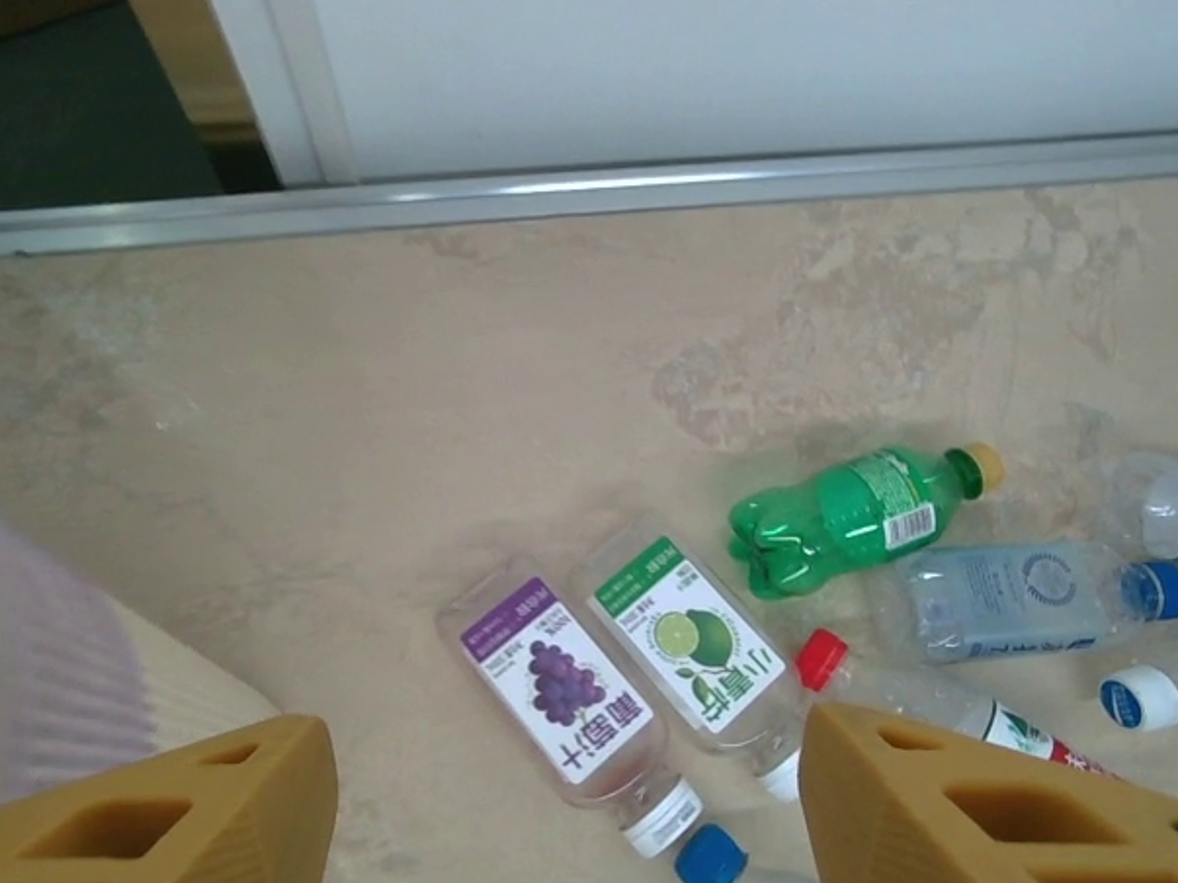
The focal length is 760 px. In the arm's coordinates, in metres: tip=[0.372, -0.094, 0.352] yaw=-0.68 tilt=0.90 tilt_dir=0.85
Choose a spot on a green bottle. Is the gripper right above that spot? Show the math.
Green bottle: pixel (882, 506)
Going straight down, the gripper lands at: (527, 804)
Gap right in the picture ≈ 0.184 m
Gap up in the picture ≈ 0.144 m
Picture right, in the arm's axes = (cos(yaw), sin(yaw)) = (cos(-0.68), sin(-0.68)) = (0.778, -0.629)
Picture up, in the arm's axes = (-sin(yaw), cos(yaw)) = (0.629, 0.778)
Move = gap right · picture right + gap up · picture up = 0.184 · (0.778, -0.629) + 0.144 · (0.629, 0.778) = (0.234, -0.004) m
Goal = tip + move = (0.372, -0.094) + (0.234, -0.004) = (0.606, -0.098) m
Length of the move = √(0.234² + (-0.004)²) = 0.234 m
Lined up (within 0.02 m)? 0.234 ≥ 0.02, so no
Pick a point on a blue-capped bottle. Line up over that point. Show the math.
Blue-capped bottle: pixel (950, 604)
Going straight down, the gripper lands at: (527, 804)
Gap right in the picture ≈ 0.215 m
Gap up in the picture ≈ 0.094 m
Picture right, in the arm's axes = (cos(yaw), sin(yaw)) = (cos(-0.68), sin(-0.68)) = (0.778, -0.629)
Picture up, in the arm's axes = (-sin(yaw), cos(yaw)) = (0.629, 0.778)
Move = gap right · picture right + gap up · picture up = 0.215 · (0.778, -0.629) + 0.094 · (0.629, 0.778) = (0.226, -0.062) m
Goal = tip + move = (0.372, -0.094) + (0.226, -0.062) = (0.598, -0.156) m
Length of the move = √(0.226² + (-0.062)²) = 0.234 m
Already lined up (within 0.02 m)? 0.234 ≥ 0.02, so no
